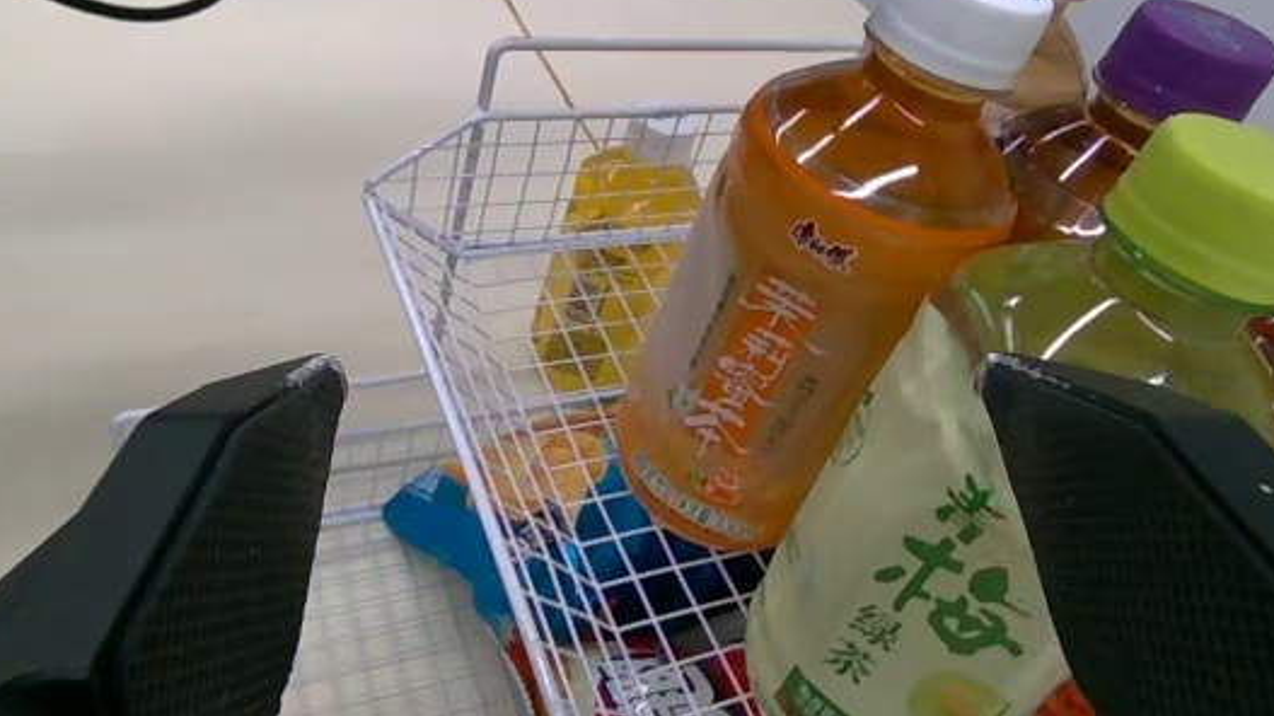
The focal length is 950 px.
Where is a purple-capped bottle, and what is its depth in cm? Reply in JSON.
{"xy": [1180, 56], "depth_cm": 20.3}
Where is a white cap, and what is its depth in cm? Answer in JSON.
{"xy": [965, 15], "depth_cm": 18.4}
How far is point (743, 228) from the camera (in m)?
0.216
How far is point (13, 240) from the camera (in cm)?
47.9
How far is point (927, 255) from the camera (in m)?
0.201
